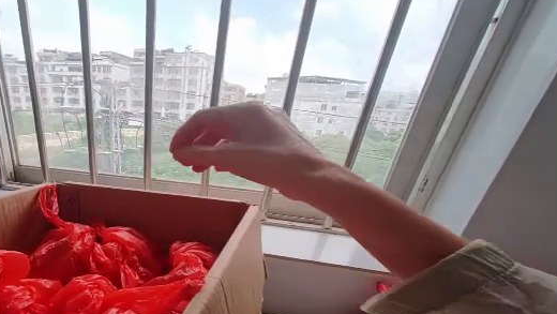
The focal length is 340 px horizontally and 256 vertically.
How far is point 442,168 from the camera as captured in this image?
647 mm

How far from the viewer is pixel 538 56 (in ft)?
1.971

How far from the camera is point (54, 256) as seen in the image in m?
0.346

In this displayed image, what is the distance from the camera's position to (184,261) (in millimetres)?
356

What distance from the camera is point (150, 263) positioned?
0.397m

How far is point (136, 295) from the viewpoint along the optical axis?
0.829 ft

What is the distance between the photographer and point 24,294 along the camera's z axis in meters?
0.240

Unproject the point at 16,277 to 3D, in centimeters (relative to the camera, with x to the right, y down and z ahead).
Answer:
(-25.4, 14.8, 26.0)

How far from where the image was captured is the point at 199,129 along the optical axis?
253mm

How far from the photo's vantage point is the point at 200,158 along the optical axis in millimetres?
237
